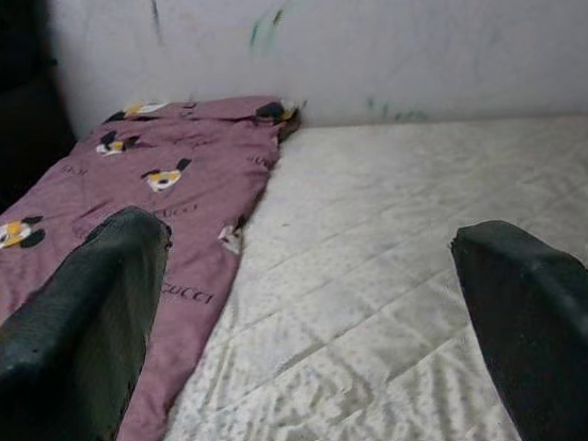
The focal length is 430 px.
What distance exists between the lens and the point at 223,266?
2.423 feet

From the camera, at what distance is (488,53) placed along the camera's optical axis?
1.10 meters

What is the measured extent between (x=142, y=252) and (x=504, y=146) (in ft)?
3.58

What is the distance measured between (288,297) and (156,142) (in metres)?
0.69

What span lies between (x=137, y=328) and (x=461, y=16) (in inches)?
47.28

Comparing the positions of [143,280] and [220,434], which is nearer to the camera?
[143,280]

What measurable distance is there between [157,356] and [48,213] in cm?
55.6

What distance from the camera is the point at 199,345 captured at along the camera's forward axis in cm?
61.2

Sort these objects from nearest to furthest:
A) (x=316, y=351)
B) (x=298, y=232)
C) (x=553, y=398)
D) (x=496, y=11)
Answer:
(x=553, y=398) → (x=316, y=351) → (x=298, y=232) → (x=496, y=11)

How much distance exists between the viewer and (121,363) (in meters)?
0.07

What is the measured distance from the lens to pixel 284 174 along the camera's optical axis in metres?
1.03

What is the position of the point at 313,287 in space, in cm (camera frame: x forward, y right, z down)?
(69.9, 3.0, 10.7)

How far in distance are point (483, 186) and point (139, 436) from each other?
0.76 meters

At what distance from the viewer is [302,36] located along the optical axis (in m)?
1.16

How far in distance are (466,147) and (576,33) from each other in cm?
37.3

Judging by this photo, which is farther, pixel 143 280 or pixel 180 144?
pixel 180 144

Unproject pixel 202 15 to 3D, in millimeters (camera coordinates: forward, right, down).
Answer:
(1170, -251, -557)

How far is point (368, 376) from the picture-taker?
1.816 ft

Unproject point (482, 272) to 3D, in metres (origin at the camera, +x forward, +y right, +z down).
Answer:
(0.092, 0.039, 0.011)

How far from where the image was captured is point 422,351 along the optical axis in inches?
22.70

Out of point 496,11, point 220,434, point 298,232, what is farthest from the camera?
point 496,11

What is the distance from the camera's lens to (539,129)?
42.53 inches

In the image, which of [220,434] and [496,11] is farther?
[496,11]
